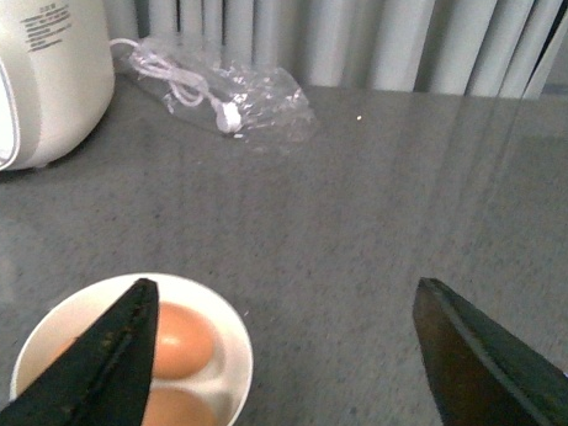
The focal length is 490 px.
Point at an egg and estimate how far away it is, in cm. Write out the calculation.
Position in the image: (184, 336)
Opposite edges: (181, 378), (188, 309)
Size in the image = √((188 − 181)² + (378 − 309)²) = 69 px
True size ≈ 3.7 cm
Distance = focal length × true size ÷ size in the image = 490 × 3.7 ÷ 69 = 26.3 cm
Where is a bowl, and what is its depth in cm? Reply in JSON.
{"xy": [222, 384], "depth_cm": 27.2}
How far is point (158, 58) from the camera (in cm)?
60.5
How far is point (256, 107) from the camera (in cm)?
52.5
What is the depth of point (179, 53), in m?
0.593
